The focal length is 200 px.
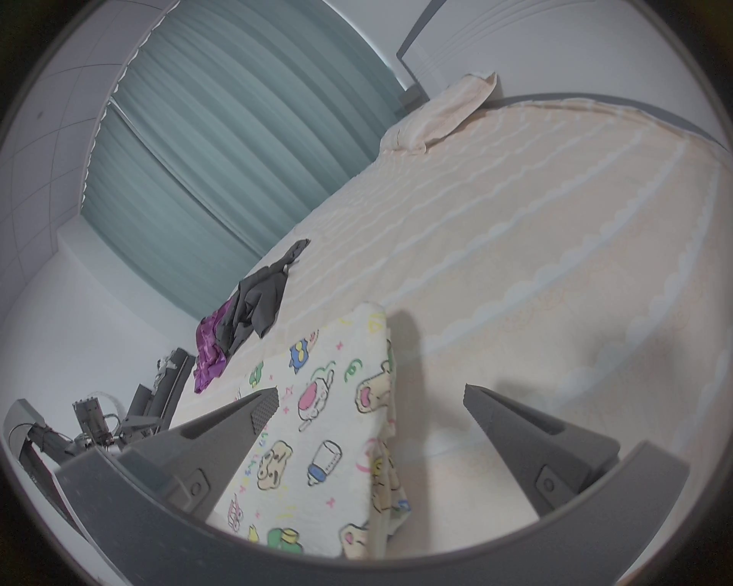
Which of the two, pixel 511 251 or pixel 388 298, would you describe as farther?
pixel 388 298

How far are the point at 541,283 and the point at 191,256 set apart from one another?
7.982ft

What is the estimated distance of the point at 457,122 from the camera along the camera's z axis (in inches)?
18.30

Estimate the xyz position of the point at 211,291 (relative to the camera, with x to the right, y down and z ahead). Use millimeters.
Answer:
(-1725, -19, 1875)

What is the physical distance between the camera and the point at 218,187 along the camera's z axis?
1249mm

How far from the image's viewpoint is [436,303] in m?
0.18

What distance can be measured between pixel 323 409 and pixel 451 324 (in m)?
0.13

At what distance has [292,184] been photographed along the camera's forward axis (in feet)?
4.42

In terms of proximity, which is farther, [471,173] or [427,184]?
[427,184]

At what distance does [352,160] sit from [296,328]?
4.629 ft

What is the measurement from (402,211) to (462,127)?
1.553 feet

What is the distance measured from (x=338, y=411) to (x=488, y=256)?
188mm

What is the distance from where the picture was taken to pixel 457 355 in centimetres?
13.5

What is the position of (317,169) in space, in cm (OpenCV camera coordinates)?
(-35.6, -91.7, 129.5)

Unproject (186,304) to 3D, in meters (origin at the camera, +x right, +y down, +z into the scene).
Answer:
(-2.256, 0.141, 1.953)

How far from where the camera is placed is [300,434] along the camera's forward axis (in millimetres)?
144

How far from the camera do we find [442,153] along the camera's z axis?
1.369ft

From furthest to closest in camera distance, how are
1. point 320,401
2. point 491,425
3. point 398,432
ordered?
point 320,401, point 398,432, point 491,425

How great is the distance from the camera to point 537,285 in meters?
0.12

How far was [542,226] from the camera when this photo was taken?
0.14 meters

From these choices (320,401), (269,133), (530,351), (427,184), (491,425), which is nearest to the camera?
(491,425)

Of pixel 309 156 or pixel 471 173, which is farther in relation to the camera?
pixel 309 156

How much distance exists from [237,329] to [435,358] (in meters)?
0.51
